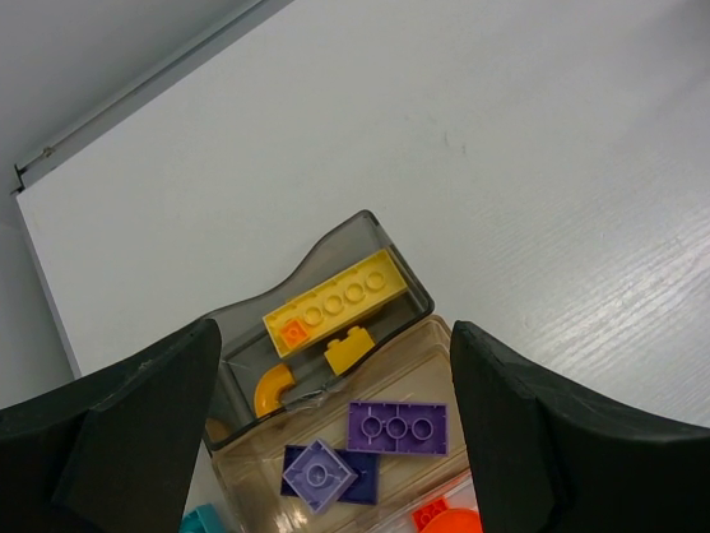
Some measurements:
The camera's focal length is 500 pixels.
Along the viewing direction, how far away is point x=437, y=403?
About 30.6 cm from the camera.
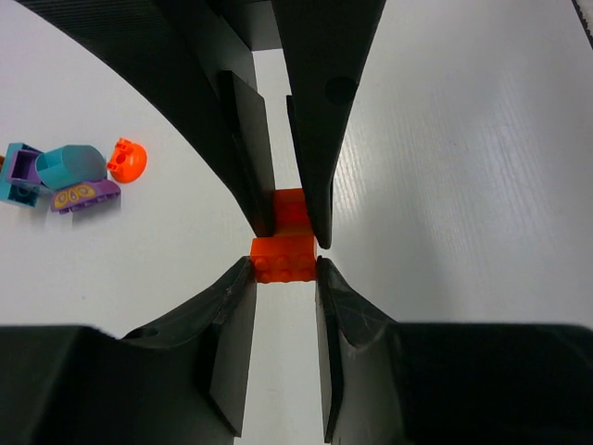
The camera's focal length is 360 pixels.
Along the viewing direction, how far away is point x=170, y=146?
About 38.8 cm from the camera.
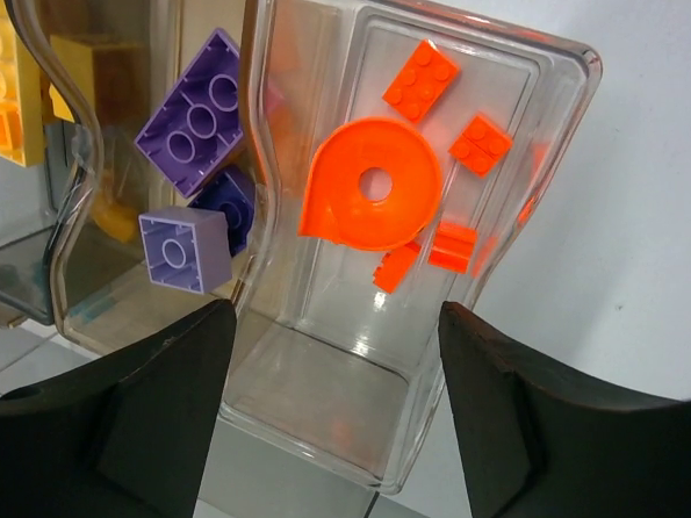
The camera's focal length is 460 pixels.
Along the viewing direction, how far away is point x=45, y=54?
About 14.8 cm from the camera.
